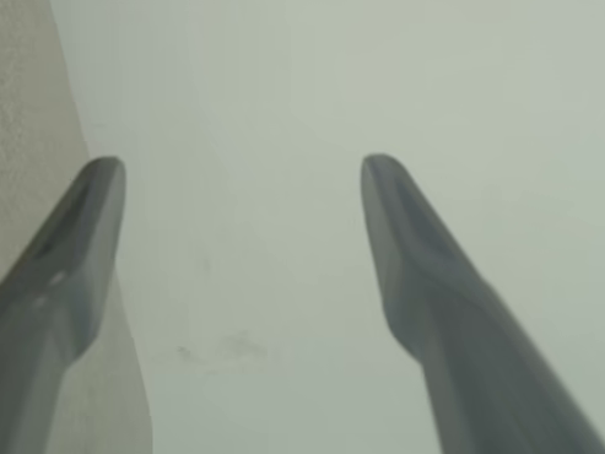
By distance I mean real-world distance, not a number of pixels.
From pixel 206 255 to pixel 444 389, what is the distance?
75.9 centimetres

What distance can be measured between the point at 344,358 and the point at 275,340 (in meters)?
0.122

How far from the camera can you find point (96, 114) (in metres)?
0.658

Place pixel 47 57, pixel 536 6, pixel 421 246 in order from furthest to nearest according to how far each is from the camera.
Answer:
1. pixel 536 6
2. pixel 47 57
3. pixel 421 246

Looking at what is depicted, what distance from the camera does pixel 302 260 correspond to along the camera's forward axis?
2.764 feet

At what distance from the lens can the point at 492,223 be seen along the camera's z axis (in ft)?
2.688

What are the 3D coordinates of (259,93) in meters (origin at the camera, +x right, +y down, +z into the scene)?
(-0.049, -0.148, 0.655)

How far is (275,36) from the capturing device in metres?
0.610

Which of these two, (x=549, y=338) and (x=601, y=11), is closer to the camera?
(x=601, y=11)

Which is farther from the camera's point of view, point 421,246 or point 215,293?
point 215,293

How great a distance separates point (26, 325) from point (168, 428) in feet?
3.588

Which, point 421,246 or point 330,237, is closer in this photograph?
point 421,246

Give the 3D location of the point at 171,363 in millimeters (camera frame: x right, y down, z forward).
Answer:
(-209, 213, 975)

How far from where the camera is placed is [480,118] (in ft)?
2.313

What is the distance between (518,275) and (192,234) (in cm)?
46.5

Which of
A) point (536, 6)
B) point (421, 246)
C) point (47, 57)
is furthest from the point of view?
point (536, 6)

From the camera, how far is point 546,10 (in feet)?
2.025

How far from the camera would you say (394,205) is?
0.095 m

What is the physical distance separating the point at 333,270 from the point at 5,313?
2.610 feet

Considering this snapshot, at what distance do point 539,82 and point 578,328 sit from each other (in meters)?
0.467

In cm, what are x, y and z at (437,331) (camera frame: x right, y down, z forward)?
(1.7, 1.3, 8.0)

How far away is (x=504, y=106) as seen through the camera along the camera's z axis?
0.696 metres

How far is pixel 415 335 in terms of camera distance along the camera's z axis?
0.087m
